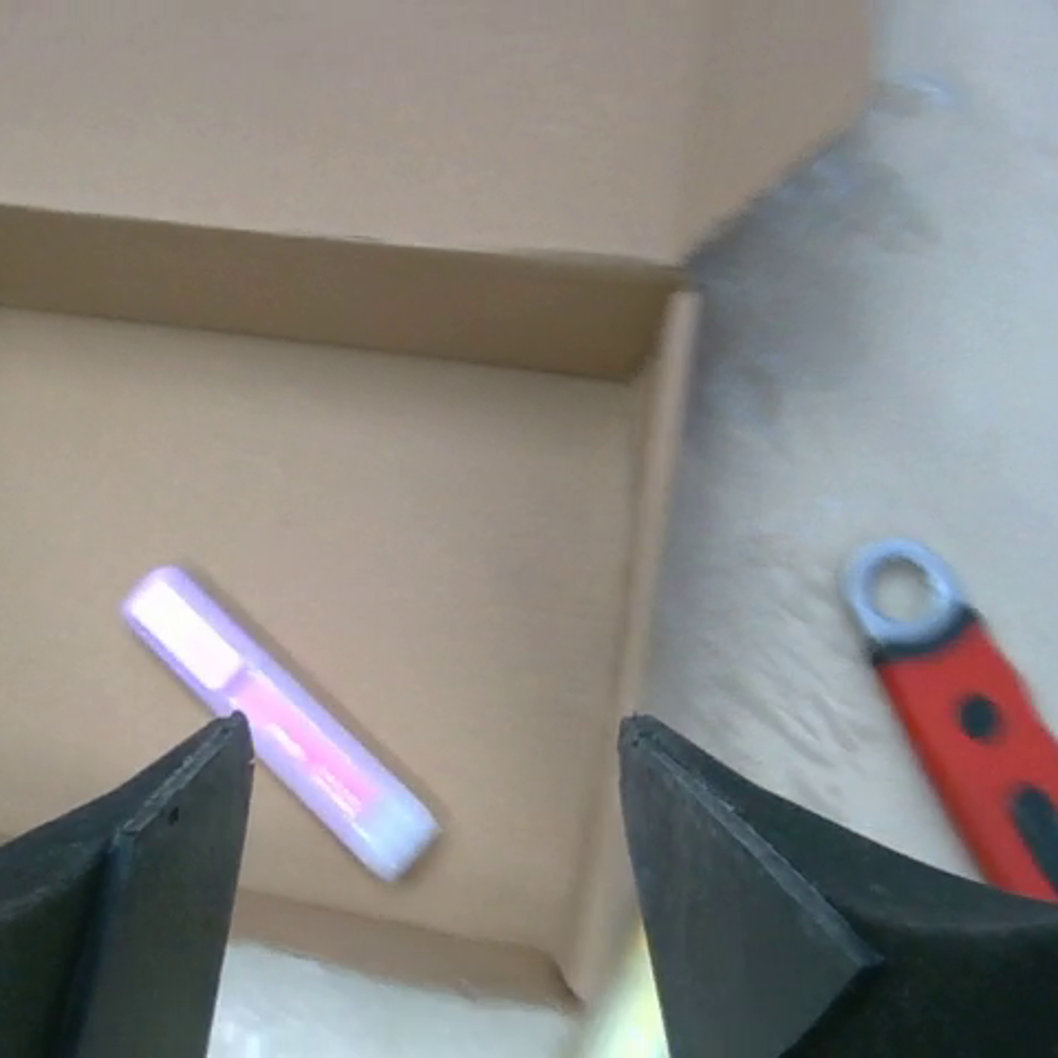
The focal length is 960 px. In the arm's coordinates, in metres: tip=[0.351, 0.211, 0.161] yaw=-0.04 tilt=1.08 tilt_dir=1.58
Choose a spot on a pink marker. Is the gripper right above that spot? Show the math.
Pink marker: pixel (325, 765)
Going straight down, the gripper lands at: (479, 754)
Error right in the picture ≈ -0.044 m
Error up in the picture ≈ -0.004 m
Picture right, in the arm's axes = (cos(yaw), sin(yaw)) = (cos(-0.04), sin(-0.04)) = (0.999, -0.040)
Picture up, in the arm's axes = (-sin(yaw), cos(yaw)) = (0.040, 0.999)
Move = error right × picture right + error up × picture up = -0.044 × (0.999, -0.040) + (-0.004) × (0.040, 0.999) = (-0.044, -0.002) m
New position = tip + move = (0.351, 0.211) + (-0.044, -0.002) = (0.307, 0.209) m
Distance to move = √((-0.044)² + (-0.002)²) = 0.044 m
Lined up (within 0.02 m)? 0.044 ≥ 0.02, so no
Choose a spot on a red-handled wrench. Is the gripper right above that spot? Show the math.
Red-handled wrench: pixel (992, 759)
Going straight down, the gripper lands at: (479, 754)
Error right in the picture ≈ 0.143 m
Error up in the picture ≈ -0.002 m
Picture right, in the arm's axes = (cos(yaw), sin(yaw)) = (cos(-0.04), sin(-0.04)) = (0.999, -0.040)
Picture up, in the arm's axes = (-sin(yaw), cos(yaw)) = (0.040, 0.999)
Move = error right × picture right + error up × picture up = 0.143 × (0.999, -0.040) + (-0.002) × (0.040, 0.999) = (0.143, -0.008) m
New position = tip + move = (0.351, 0.211) + (0.143, -0.008) = (0.494, 0.203) m
Distance to move = √(0.143² + (-0.008)²) = 0.143 m
Lined up (within 0.02 m)? 0.143 ≥ 0.02, so no
